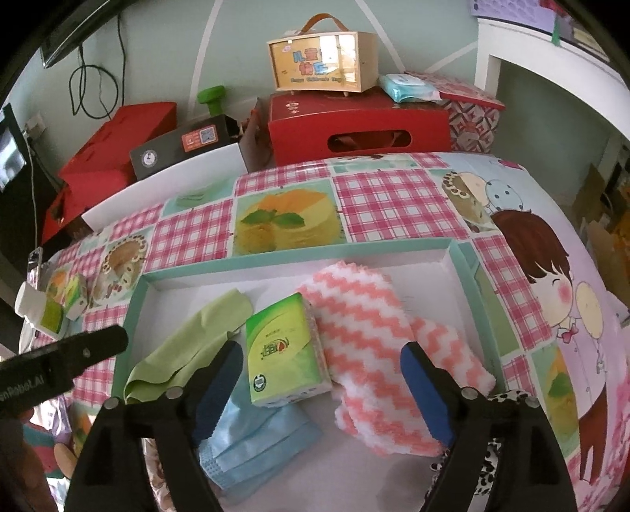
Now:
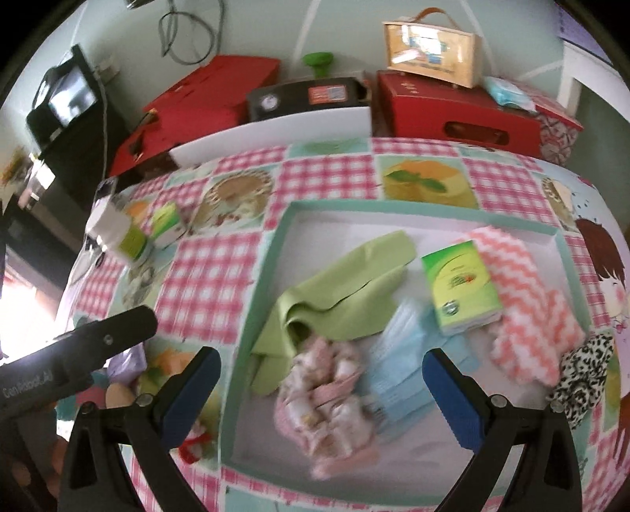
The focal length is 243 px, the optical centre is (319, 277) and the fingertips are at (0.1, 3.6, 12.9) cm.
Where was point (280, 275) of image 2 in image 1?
[140, 347]
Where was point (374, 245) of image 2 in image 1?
[209, 310]
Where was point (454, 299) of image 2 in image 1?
[263, 373]
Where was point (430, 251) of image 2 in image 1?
[258, 309]
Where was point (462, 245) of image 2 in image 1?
[287, 300]
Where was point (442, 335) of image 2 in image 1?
[265, 408]
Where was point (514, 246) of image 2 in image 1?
[368, 284]
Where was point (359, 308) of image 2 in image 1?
[183, 382]
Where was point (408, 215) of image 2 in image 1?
[247, 268]
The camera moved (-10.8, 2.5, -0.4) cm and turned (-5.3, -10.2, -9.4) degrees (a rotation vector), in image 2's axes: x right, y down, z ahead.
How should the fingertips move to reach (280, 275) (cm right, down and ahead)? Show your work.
In image 1: (140, 347)
Lens distortion: too large to triangulate
Estimated depth ≈ 21.3 cm
Right of the camera = (x − centre x) × depth / focal length = (280 − 319) × 21.3 / 243 = -3.4 cm
Down from the camera = (y − centre y) × depth / focal length = (275 − 277) × 21.3 / 243 = -0.2 cm
From the fingertips = (right, down, depth) − fingertips = (-3.4, -0.2, 21.3) − (0.1, 3.6, 12.9) = (-3.5, -3.8, 8.4) cm
Between the fingers? no
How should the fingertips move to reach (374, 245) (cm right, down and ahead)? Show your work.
In image 1: (209, 310)
Lens distortion: too large to triangulate
Estimated depth ≈ 20.8 cm
Right of the camera = (x − centre x) × depth / focal length = (374 − 319) × 20.8 / 243 = 4.7 cm
Down from the camera = (y − centre y) × depth / focal length = (245 − 277) × 20.8 / 243 = -2.7 cm
From the fingertips = (right, down, depth) − fingertips = (4.7, -2.7, 20.8) − (0.1, 3.6, 12.9) = (4.6, -6.3, 7.9) cm
Between the fingers? no
